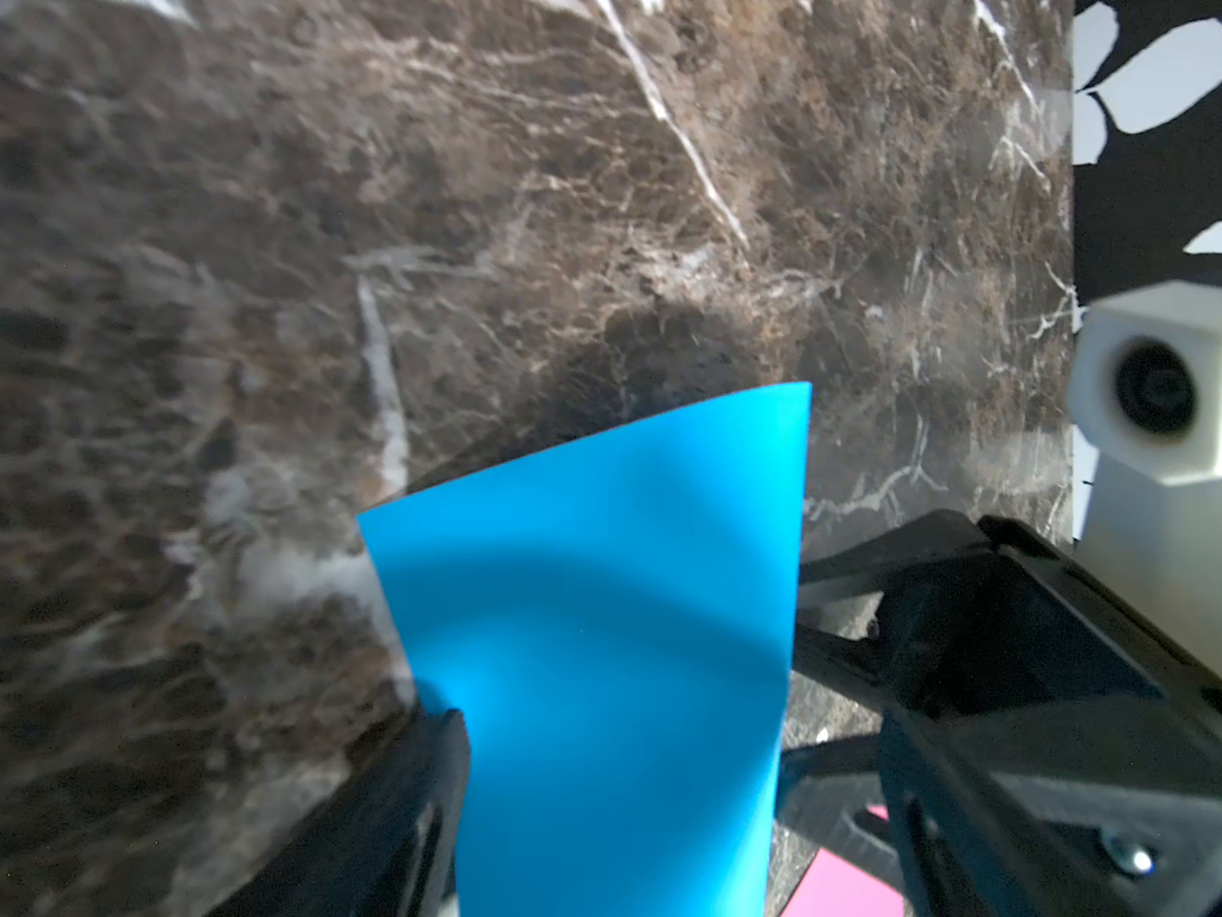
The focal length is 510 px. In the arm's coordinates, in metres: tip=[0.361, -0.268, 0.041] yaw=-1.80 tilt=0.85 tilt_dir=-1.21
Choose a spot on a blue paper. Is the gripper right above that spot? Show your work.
Blue paper: pixel (551, 613)
Spot straight below the gripper: (581, 681)
Error right in the picture ≈ -0.012 m
Error up in the picture ≈ 0.020 m
Picture right, in the arm's axes = (cos(yaw), sin(yaw)) = (cos(-1.80), sin(-1.80)) = (-0.227, -0.974)
Picture up, in the arm's axes = (-sin(yaw), cos(yaw)) = (0.974, -0.227)
Move = error right × picture right + error up × picture up = -0.012 × (-0.227, -0.974) + 0.020 × (0.974, -0.227) = (0.022, 0.007) m
New position = tip + move = (0.361, -0.268) + (0.022, 0.007) = (0.383, -0.261) m
Distance to move = √(0.022² + 0.007²) = 0.023 m
Lined up (within 0.02 m)? 0.023 ≥ 0.02, so no
